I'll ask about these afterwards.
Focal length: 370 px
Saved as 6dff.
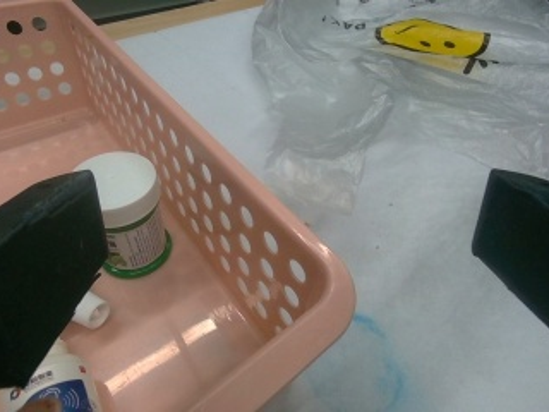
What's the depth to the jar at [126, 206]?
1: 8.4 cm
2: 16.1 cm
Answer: 2
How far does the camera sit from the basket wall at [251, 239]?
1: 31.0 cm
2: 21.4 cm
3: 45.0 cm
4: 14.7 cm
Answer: 4
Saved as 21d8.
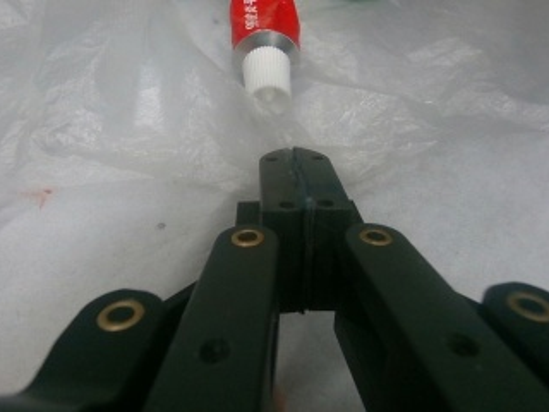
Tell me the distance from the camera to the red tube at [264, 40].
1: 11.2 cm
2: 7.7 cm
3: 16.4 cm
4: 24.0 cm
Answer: 1
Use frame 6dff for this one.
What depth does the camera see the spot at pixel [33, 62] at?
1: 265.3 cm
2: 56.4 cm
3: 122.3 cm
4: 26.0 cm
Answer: 4
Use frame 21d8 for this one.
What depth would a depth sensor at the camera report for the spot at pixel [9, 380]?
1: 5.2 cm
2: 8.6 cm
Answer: 2
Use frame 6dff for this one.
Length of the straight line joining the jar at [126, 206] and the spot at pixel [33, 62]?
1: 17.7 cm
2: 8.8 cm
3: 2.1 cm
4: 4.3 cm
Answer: 1
